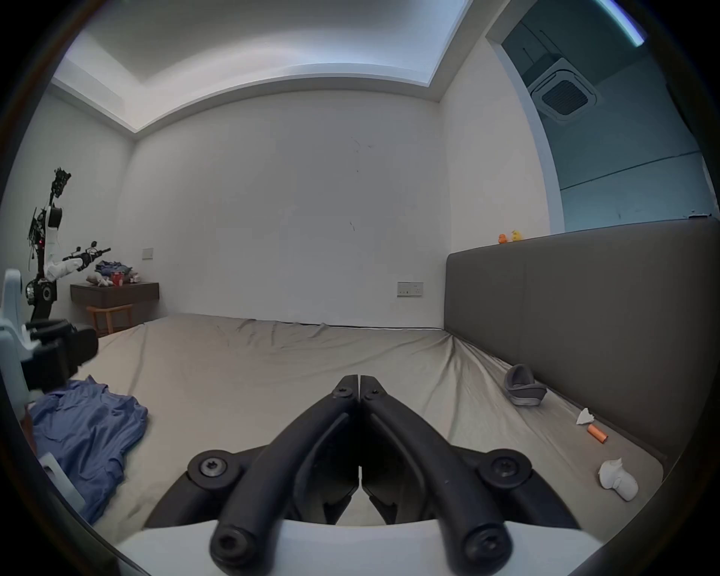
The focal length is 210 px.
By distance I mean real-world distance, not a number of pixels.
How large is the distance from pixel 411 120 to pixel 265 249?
145.5cm

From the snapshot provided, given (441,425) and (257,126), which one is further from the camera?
(257,126)

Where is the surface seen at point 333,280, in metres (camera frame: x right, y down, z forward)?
(-0.164, -0.051, 1.336)

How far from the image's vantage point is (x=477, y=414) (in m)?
0.43

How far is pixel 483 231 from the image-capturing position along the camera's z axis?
0.98 metres

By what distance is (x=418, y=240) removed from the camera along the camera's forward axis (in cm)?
134.3

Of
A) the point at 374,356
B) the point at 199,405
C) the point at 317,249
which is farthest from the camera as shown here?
the point at 317,249

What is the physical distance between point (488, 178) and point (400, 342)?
978 millimetres

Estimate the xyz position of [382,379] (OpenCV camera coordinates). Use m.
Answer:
(0.074, 0.298, 0.657)

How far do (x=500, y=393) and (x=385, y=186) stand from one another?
130.6 centimetres

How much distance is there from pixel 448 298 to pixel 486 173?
0.79 metres

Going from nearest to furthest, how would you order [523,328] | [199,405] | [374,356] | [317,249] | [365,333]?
[199,405]
[523,328]
[374,356]
[365,333]
[317,249]

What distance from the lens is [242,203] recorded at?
126.8cm

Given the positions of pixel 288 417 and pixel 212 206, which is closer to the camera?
pixel 288 417

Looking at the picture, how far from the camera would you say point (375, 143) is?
1.28 meters

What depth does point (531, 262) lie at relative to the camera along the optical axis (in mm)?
585

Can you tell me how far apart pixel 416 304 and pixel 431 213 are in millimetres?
625

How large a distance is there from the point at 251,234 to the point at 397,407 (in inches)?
58.24

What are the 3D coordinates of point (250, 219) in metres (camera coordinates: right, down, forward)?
(-0.746, -0.466, 1.281)

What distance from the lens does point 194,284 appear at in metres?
1.28

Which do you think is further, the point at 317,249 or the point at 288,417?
the point at 317,249

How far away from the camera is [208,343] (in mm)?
813

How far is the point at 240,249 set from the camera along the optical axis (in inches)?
50.79
